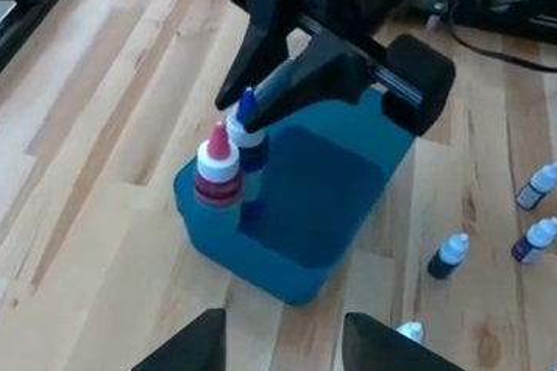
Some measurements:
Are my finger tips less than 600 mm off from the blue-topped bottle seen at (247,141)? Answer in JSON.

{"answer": true}

